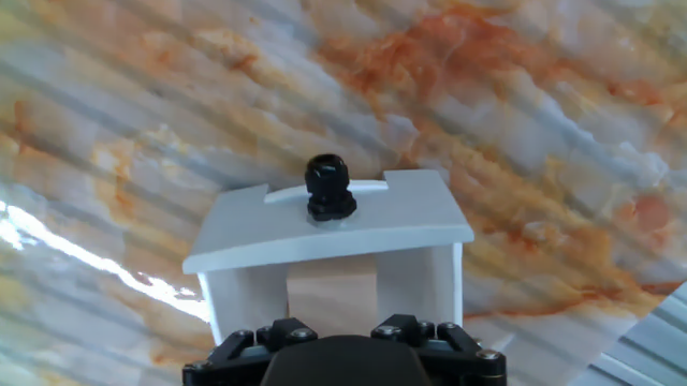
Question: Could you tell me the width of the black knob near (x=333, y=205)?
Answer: Best guess: 0.023 metres.

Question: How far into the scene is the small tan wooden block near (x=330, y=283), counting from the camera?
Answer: 0.317 metres.

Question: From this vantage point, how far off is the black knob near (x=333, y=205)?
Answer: Depth: 0.279 metres.

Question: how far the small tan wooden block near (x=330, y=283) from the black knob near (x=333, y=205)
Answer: 0.064 metres

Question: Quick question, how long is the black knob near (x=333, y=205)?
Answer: It's 0.038 metres long.

